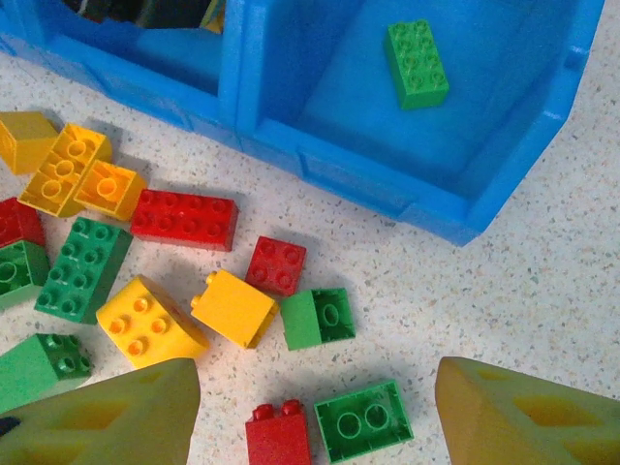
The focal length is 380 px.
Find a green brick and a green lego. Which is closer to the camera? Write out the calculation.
Green brick: pixel (362, 421), depth ~ 21.1 cm
Green lego: pixel (412, 53), depth ~ 27.6 cm
Depths: 21.1 < 27.6
Answer: green brick
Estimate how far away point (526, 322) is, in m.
0.241
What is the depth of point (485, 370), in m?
0.081
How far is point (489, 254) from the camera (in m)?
0.255
